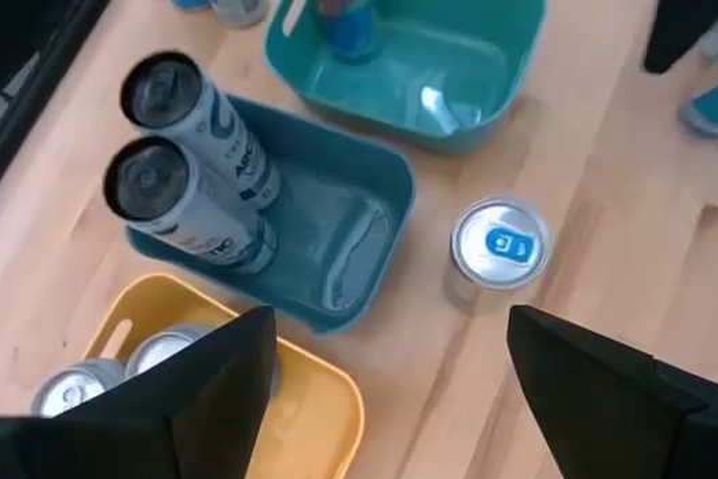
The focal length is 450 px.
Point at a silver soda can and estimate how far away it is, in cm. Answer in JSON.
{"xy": [94, 376], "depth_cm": 27.1}
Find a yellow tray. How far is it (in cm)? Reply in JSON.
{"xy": [314, 417], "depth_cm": 36.2}
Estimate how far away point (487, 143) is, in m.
0.397
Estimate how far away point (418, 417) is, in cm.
35.2
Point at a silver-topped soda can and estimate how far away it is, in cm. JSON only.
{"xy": [176, 108], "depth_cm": 26.5}
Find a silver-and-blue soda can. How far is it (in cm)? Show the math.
Location: (344, 21)
Opposite edges: (322, 31), (376, 31)
Size in the image = 376 - 322 = 54 px
True size ≈ 4.8 cm
Depth = focal length * true size / size in the image = 450 * 4.8 / 54 = 40.0 cm
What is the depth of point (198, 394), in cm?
6.5
